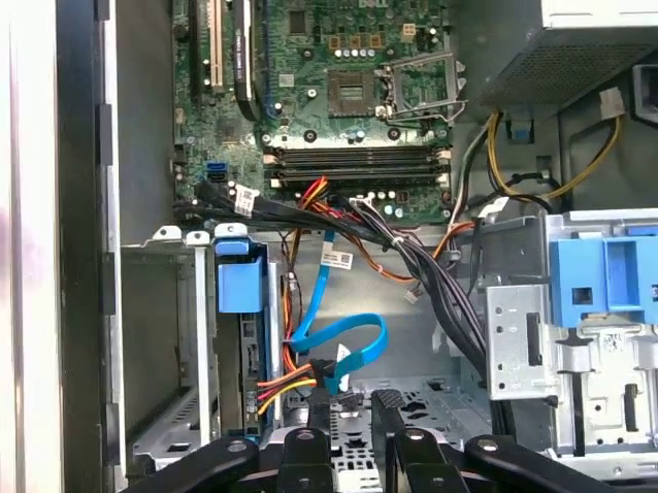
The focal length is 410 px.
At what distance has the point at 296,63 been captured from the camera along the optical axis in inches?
14.51

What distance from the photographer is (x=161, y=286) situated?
0.330 metres

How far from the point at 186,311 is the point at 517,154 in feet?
1.107

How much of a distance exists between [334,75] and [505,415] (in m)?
0.299

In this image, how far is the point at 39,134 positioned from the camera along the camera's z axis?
1.232 feet

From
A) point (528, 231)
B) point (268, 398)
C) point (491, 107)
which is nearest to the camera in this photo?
point (268, 398)

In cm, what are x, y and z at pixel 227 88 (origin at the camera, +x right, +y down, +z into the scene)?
(-9.0, -14.1, 36.4)

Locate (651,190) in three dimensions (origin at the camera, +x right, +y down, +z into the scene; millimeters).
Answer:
(226, -39, 285)

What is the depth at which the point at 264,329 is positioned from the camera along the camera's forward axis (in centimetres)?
23.0

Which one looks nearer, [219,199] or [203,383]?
[203,383]

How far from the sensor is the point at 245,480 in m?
0.098

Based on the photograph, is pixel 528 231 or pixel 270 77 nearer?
pixel 528 231

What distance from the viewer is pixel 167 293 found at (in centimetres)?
34.3

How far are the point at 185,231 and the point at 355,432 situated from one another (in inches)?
8.72

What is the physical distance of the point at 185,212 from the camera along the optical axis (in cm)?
32.0

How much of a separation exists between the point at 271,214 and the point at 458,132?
7.92 inches

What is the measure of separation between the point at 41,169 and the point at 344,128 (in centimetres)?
28.3

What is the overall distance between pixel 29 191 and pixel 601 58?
1.552 ft

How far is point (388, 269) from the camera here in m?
0.373

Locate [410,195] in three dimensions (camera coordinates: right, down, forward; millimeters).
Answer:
(73, -45, 365)

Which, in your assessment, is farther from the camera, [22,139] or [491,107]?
[22,139]

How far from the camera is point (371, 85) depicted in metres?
0.368

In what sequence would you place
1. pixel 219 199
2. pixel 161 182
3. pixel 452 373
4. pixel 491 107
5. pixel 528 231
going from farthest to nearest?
pixel 452 373, pixel 491 107, pixel 161 182, pixel 219 199, pixel 528 231
